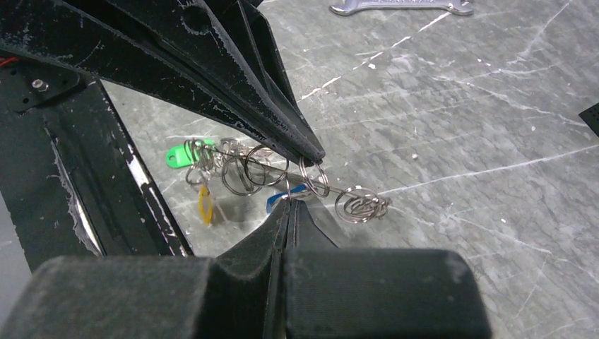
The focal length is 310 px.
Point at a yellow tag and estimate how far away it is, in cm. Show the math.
Pixel: (205, 204)
Edges: (205, 186), (205, 224)
Span in the image = 224 - 186 = 38 px
Actual span ~ 3.6 cm
Depth = focal length * actual span / span in the image = 310 * 3.6 / 38 = 29.4 cm
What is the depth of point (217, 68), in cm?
10.8
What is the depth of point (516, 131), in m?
0.31
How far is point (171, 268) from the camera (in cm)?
3.3
